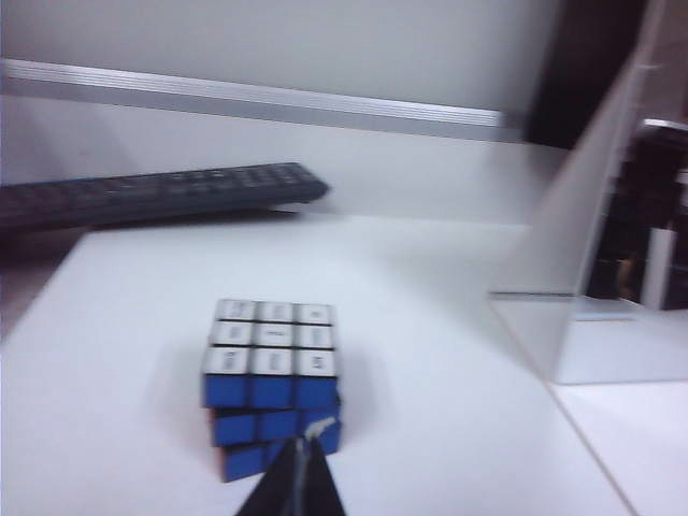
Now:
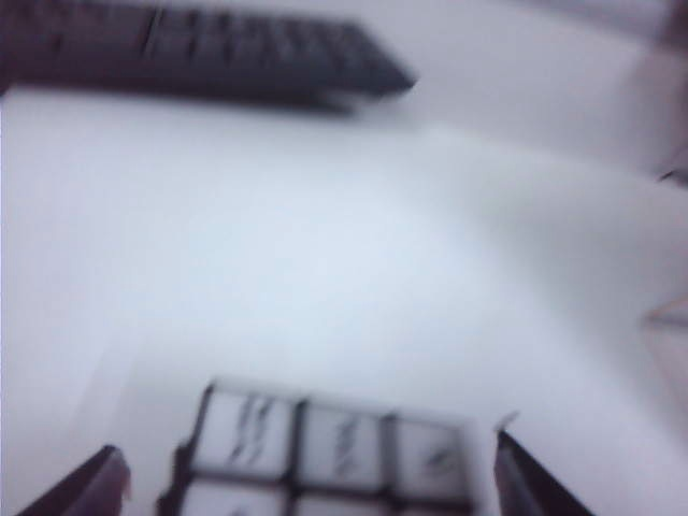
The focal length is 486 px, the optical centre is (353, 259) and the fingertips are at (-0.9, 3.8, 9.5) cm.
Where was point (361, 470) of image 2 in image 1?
[284, 317]
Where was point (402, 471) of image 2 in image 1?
[301, 316]
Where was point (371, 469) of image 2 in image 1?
[288, 316]
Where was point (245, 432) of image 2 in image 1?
[235, 309]
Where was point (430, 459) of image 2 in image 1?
[314, 313]
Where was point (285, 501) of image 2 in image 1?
[253, 324]
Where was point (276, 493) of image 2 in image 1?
[250, 323]
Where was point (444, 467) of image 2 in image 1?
[320, 315]
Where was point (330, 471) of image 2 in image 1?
[271, 317]
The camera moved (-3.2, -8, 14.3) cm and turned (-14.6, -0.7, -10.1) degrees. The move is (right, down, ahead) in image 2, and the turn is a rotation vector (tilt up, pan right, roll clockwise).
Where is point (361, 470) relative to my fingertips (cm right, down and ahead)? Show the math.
Same point in image 1: (284, 317)
Lens distortion: small
Without the rotation = (284, 317) rotated by (14.6, 0.7, 10.1) degrees = (292, 181)
Disparity in y = 181 − 470 = -289 px
Pixels from centre = 181 − 259 = -78 px
Depth = (focal length × move down − pixels from centre × move ahead) ÷ disparity = (486 × (-8) − (-78) × 14.3) ÷ (-289) = (-3888 − (-1115.4)) ÷ (-289) = -2772.6 ÷ (-289) = 9.6 cm
Right of the camera = (x − centre x) × depth ÷ focal length = (361 − 353) × 9.6 ÷ 486 = 0.2 cm
Down from the camera = (y − centre y) × depth ÷ focal length = (470 − 259) × 9.6 ÷ 486 = 4.2 cm
Offset = (right, down, depth) − fingertips = (0.2, 4.2, 9.6) − (-0.9, 3.8, 9.5) = (1.1, 0.4, 0.1) cm
Would closing now pinch that exact spot? yes
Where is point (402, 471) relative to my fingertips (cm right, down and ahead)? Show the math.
Same point in image 1: (301, 316)
Lens distortion: small
Without the rotation = (301, 316) rotated by (14.6, 0.7, 10.1) degrees = (309, 183)
Disparity in y = 183 − 471 = -288 px
Pixels from centre = 183 − 259 = -76 px
Depth = (focal length × move down − pixels from centre × move ahead) ÷ disparity = (486 × (-8) − (-76) × 14.3) ÷ (-288) = (-3888 − (-1086.8)) ÷ (-288) = -2801.2 ÷ (-288) = 9.7 cm
Right of the camera = (x − centre x) × depth ÷ focal length = (402 − 353) × 9.7 ÷ 486 = 1.0 cm
Down from the camera = (y − centre y) × depth ÷ focal length = (471 − 259) × 9.7 ÷ 486 = 4.2 cm
Offset = (right, down, depth) − fingertips = (1.0, 4.2, 9.7) − (-0.9, 3.8, 9.5) = (1.9, 0.4, 0.2) cm
Would closing now pinch that exact spot? yes
